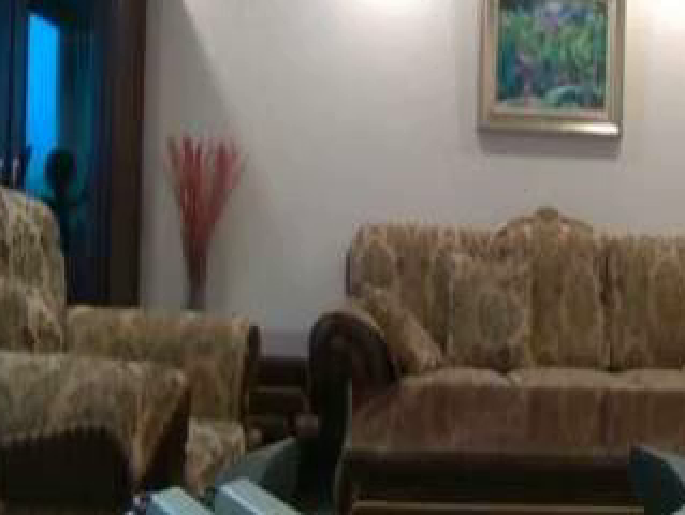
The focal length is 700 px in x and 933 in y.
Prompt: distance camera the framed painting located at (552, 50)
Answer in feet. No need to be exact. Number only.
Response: 12

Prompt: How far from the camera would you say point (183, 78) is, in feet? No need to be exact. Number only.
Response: 13

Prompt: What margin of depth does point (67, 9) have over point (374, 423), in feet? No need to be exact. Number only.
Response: 5

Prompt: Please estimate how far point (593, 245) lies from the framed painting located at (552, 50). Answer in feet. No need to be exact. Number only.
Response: 3

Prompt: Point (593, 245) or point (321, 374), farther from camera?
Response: point (593, 245)

